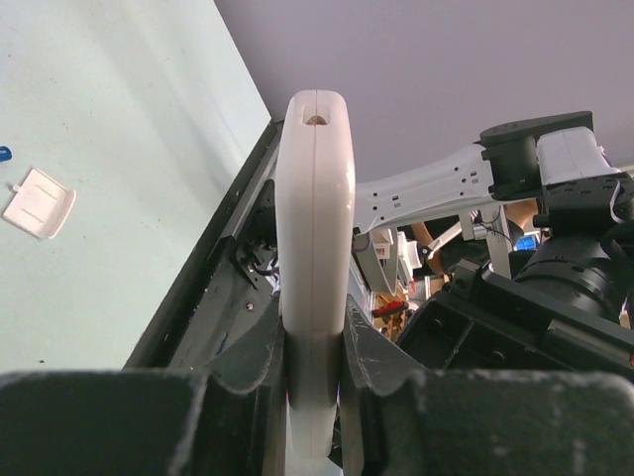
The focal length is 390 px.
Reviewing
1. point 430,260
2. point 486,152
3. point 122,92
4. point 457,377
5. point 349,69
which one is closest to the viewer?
point 457,377

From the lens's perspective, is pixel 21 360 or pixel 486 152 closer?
pixel 21 360

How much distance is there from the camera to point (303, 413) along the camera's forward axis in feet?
0.395

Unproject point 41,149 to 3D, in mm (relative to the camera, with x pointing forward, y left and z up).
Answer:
(310, 226, 74)

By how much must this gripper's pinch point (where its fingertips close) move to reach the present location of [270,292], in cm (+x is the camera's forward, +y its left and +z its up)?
(44.2, 7.4, -6.0)

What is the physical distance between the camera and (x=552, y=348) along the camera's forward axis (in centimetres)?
15.8

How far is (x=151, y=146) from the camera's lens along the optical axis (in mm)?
427

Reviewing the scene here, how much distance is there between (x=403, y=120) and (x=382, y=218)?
1.091 ft

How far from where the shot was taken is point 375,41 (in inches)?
26.78

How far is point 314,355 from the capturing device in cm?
10.9

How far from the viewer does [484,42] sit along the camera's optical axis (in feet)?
2.156

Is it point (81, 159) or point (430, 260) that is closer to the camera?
point (81, 159)

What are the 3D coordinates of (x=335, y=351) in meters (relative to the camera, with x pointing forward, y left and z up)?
(0.110, -0.004, -0.031)

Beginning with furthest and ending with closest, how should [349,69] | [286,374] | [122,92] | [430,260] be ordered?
[430,260]
[349,69]
[122,92]
[286,374]

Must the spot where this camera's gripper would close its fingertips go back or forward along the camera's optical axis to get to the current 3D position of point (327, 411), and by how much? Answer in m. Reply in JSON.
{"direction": "back", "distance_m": 0.028}

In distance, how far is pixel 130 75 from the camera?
418 millimetres

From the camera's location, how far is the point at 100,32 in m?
0.392

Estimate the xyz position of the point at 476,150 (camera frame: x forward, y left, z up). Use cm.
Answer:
(48.8, -19.9, 11.5)

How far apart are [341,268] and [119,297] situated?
32.1cm

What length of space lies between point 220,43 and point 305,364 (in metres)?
0.636

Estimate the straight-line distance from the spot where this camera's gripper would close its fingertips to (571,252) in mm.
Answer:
168

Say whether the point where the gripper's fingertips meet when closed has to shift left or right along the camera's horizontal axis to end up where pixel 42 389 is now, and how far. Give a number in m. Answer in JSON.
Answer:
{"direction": "left", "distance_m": 0.022}

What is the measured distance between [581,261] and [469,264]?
7.9 cm

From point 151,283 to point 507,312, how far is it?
0.334 metres

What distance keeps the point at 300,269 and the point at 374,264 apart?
3.178 feet

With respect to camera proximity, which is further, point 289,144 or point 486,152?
point 486,152

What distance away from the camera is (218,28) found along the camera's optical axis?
2.031 ft
